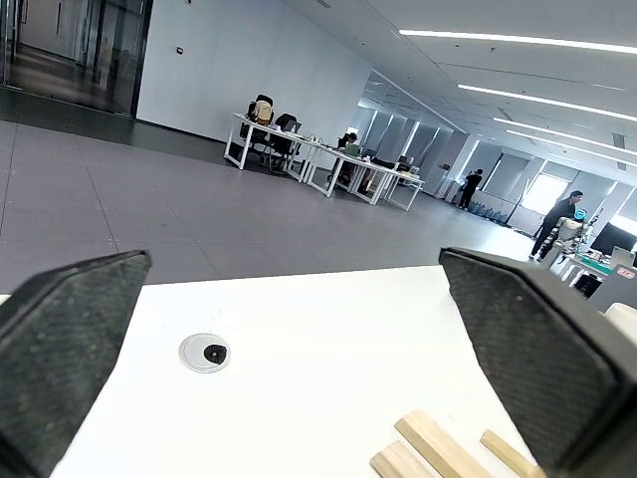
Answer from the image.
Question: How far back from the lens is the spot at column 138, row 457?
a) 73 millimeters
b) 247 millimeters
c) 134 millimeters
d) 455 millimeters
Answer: b

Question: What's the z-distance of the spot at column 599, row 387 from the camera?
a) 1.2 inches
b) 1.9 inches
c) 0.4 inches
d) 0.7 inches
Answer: b

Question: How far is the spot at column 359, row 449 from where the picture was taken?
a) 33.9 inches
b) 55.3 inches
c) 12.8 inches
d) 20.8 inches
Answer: c

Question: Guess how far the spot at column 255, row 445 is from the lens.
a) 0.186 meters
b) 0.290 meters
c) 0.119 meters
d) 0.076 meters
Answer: b

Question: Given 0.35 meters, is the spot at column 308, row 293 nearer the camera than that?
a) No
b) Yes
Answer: a

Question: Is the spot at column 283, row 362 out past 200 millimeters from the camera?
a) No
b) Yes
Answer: b

